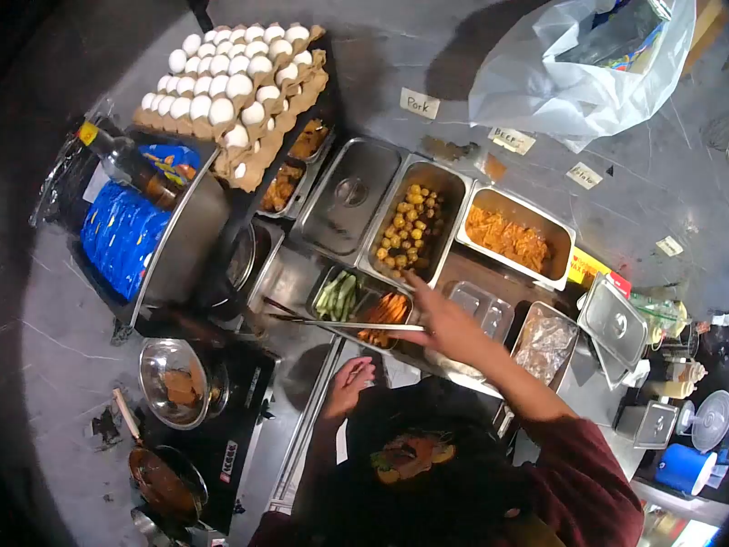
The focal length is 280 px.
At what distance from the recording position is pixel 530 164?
482mm

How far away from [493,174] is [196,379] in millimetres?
872

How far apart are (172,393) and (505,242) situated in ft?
3.138

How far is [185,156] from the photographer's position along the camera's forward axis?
294mm

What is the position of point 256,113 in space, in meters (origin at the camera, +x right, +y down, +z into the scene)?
(-0.164, -0.233, 0.342)

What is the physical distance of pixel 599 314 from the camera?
0.547m

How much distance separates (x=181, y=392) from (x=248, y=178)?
53.4cm

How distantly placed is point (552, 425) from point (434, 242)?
51.7 centimetres

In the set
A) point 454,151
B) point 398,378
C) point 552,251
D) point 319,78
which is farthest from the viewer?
point 398,378

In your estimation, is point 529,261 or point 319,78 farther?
point 529,261

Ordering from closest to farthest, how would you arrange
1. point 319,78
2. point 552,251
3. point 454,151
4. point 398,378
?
point 319,78
point 454,151
point 552,251
point 398,378

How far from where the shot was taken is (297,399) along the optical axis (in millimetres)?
689

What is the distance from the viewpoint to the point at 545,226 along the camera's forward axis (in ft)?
2.102

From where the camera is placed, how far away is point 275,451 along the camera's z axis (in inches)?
25.82

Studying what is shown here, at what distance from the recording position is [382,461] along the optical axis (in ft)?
1.075

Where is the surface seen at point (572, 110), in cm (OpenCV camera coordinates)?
(17.4, -13.7, 15.6)

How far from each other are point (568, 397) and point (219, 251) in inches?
39.77

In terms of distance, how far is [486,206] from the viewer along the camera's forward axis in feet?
2.294

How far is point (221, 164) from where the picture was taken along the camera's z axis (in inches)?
14.10

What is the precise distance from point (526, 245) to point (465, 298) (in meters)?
0.248

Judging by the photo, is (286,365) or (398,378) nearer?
(286,365)

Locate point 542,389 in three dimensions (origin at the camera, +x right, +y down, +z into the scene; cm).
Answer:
(26.5, 17.9, 33.3)
